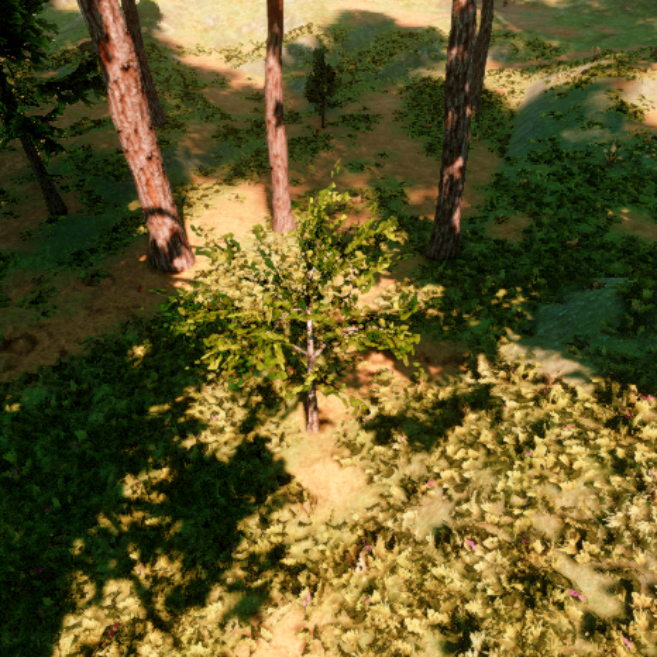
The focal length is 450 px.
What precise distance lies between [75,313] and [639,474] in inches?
555

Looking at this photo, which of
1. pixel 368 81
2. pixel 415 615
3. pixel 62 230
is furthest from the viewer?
pixel 368 81

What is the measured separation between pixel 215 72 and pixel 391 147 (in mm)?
14185

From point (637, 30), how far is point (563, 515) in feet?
128

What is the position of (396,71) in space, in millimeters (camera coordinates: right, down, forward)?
(4589, -16745, 30231)

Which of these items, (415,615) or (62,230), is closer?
(415,615)

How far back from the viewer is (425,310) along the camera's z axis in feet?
41.8

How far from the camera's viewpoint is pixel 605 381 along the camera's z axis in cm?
907

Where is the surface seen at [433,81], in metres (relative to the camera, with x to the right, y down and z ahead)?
(6.75, -15.56, 29.02)

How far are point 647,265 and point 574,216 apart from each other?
144 inches

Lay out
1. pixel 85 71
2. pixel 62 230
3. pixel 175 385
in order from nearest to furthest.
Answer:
1. pixel 175 385
2. pixel 85 71
3. pixel 62 230

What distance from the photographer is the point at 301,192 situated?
1932 cm

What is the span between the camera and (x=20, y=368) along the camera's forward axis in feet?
39.0

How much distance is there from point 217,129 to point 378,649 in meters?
22.8

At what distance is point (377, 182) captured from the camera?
19.9m

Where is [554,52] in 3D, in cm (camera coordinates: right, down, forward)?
(1513, -1823, 3002)

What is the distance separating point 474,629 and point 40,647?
6.68m

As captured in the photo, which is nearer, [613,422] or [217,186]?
[613,422]

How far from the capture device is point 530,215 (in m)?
15.8

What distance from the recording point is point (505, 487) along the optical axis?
743 cm

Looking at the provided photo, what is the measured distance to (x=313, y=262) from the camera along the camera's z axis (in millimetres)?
7533

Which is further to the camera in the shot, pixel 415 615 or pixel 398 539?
pixel 398 539

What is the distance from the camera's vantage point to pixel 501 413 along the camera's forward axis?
912 centimetres
